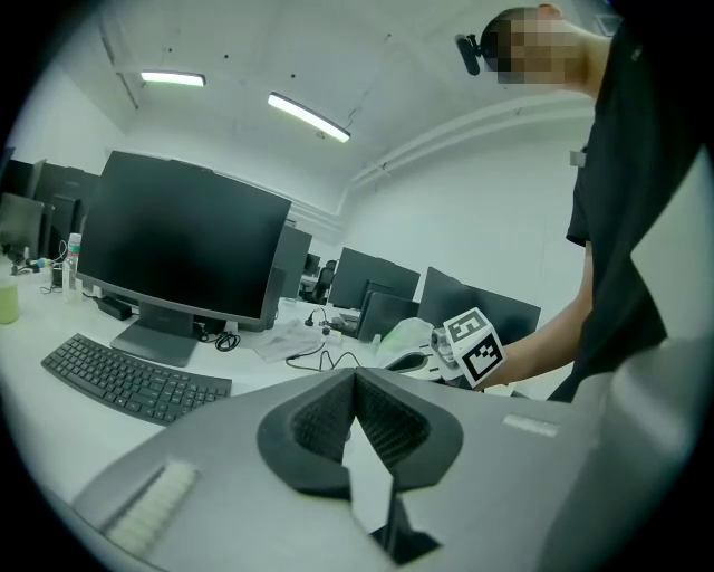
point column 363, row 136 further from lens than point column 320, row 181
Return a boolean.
False
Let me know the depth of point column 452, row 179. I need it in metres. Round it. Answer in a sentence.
Point column 452, row 179 has a depth from the camera of 1.7 m.
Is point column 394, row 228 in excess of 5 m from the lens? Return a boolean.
False
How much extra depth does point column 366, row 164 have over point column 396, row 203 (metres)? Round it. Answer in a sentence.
The difference in camera distance, point column 366, row 164 minus point column 396, row 203, is 0.5 m.
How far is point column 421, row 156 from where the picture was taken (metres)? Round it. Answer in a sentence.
Point column 421, row 156 has a depth from the camera of 2.0 m.
